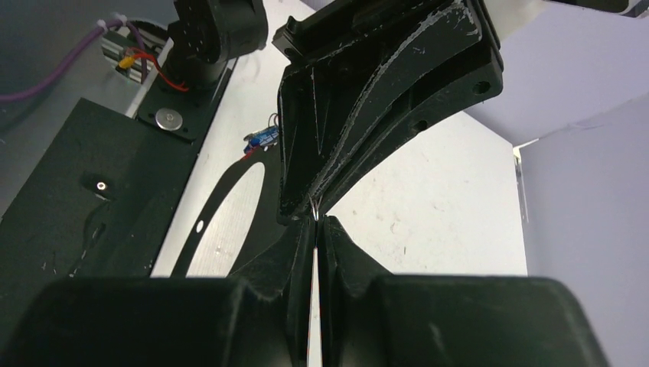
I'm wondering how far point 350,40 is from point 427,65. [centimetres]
3.8 centimetres
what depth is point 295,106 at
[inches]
6.9 inches
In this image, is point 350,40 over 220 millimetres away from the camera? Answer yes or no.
No
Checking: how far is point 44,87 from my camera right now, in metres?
0.341 metres
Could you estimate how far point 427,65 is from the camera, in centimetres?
13.8 centimetres
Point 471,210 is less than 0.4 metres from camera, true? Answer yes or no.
No
